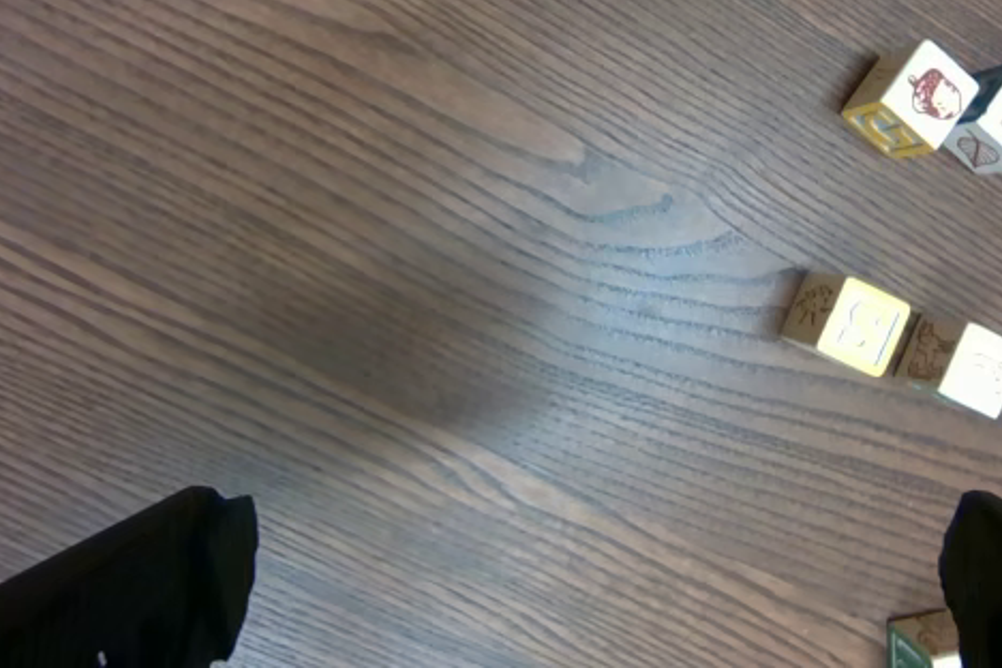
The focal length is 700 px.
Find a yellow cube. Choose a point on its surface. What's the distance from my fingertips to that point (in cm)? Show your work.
Where the fingertips would meet: at (566, 532), depth: about 9.5 cm
Yellow cube: at (848, 322), depth: about 26.1 cm
Ahead = object depth - fingertip depth = 26.1 - 9.5 = 16.6 cm
Right of the fingertips: about 10.4 cm
Down from the fingertips: about -2.0 cm
Total distance = sqrt(ahead^2 + right^2 + down^2) = sqrt(16.6^2 + 10.4^2 + (-2.0)^2) = 19.7 cm
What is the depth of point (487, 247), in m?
0.266
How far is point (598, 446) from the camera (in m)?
0.279
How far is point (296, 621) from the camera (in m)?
0.263
